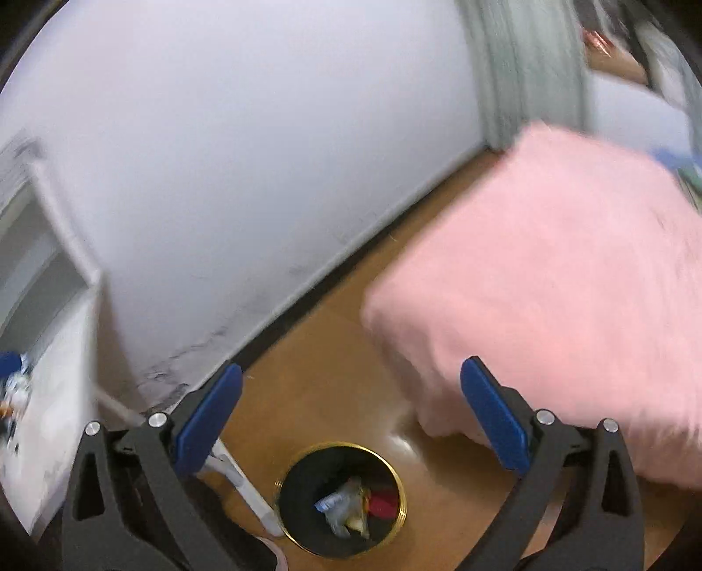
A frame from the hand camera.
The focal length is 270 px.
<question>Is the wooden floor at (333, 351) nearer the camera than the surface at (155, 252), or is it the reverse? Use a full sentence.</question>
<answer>In this photo, of the wooden floor at (333, 351) and the surface at (155, 252), the one closer to the camera is the surface at (155, 252).</answer>
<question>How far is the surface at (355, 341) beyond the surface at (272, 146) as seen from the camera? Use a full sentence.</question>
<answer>The surface at (355, 341) is more remote from the camera than the surface at (272, 146) by 207 mm.</answer>
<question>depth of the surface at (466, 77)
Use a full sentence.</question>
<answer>Measured from the camera, the surface at (466, 77) is 1506 mm away.</answer>
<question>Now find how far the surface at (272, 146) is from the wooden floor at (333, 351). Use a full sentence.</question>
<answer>The distance from the wooden floor at (333, 351) to the surface at (272, 146) is 752 mm.</answer>
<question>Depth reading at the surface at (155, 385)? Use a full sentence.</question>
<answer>The depth of the surface at (155, 385) is 710 mm.</answer>
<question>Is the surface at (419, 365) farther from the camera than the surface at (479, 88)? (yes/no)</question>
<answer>no</answer>
